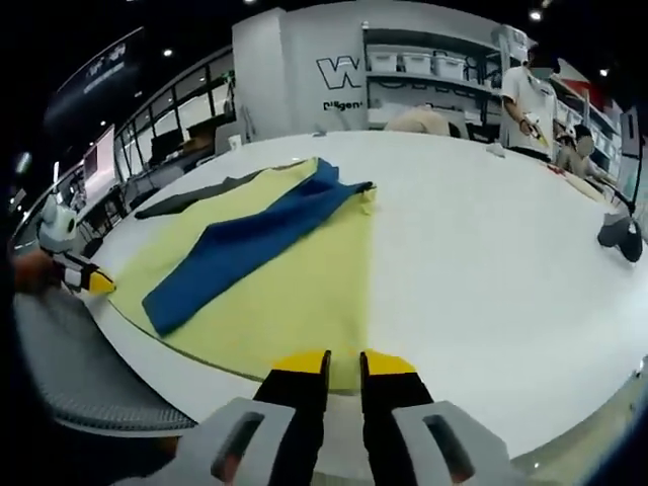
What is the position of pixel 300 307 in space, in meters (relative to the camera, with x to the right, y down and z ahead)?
(-0.029, 0.043, 0.165)

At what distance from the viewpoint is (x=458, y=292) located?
0.534 ft

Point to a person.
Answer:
(527, 91)

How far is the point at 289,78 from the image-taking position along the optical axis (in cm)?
199.6

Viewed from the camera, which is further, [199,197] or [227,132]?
[227,132]

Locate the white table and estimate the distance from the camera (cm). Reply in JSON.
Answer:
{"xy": [486, 243], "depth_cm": 20.9}

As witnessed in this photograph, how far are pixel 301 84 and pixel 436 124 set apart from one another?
2027 mm

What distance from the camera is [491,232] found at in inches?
8.90

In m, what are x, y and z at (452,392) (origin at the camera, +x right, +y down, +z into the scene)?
(0.074, 0.089, 0.099)

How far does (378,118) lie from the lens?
1827 millimetres

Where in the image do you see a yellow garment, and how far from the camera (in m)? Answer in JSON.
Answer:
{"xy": [304, 273], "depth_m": 0.193}

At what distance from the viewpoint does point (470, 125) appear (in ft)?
5.504

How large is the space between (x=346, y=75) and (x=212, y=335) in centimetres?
297.9

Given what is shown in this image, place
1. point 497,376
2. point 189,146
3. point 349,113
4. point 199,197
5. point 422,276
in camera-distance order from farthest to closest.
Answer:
point 349,113 → point 189,146 → point 199,197 → point 422,276 → point 497,376

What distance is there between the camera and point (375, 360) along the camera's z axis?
93mm

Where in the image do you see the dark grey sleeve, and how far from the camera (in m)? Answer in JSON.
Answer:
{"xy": [192, 193], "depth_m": 0.446}

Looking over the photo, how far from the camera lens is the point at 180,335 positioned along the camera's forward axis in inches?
5.59

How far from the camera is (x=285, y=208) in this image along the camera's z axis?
9.60 inches

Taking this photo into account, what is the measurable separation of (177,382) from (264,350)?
0.276 feet

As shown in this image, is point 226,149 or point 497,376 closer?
point 497,376

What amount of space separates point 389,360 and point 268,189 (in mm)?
360
